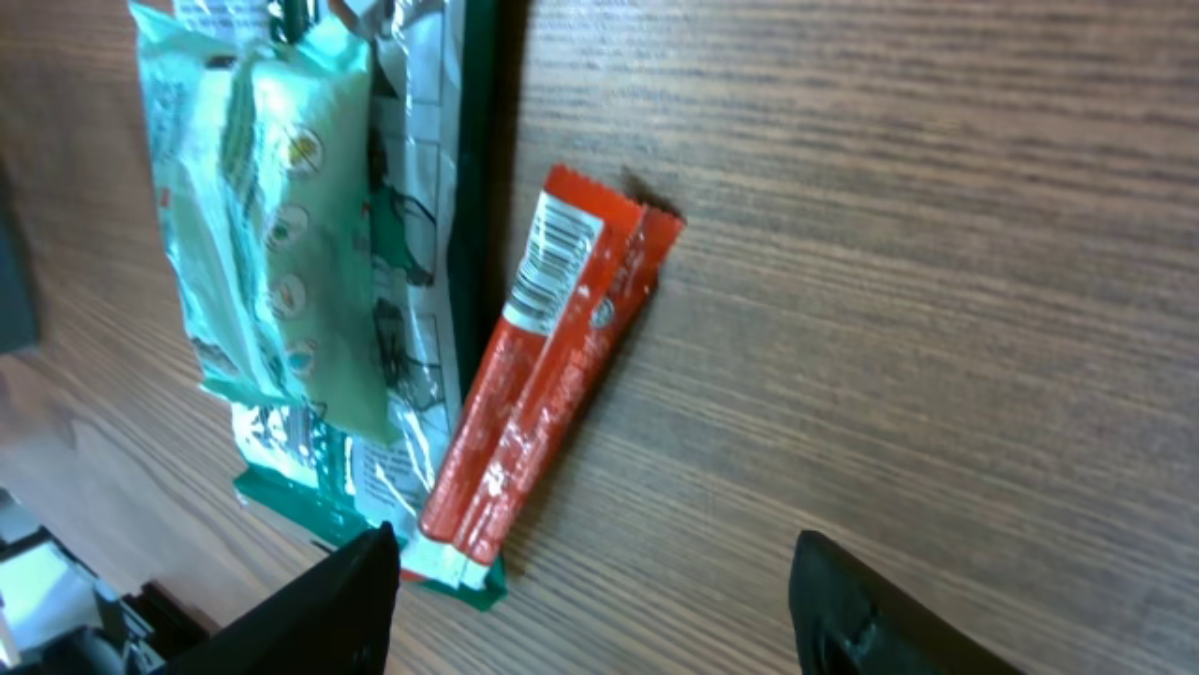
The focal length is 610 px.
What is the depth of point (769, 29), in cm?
12.0
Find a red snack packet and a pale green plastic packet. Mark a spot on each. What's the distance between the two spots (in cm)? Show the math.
Red snack packet: pixel (602, 312), depth ≈ 14.6 cm
Pale green plastic packet: pixel (255, 105), depth ≈ 14.4 cm
Offset in the image plane ≈ 9.6 cm
Depth offset = 14.6 − 14.4 = 0.2 cm
Straight-line distance = √(offset in the image plane² + depth offset²) = √(9.6² + 0.2²) = 9.6 cm
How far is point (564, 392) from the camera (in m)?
0.158
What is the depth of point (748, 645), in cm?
16.8
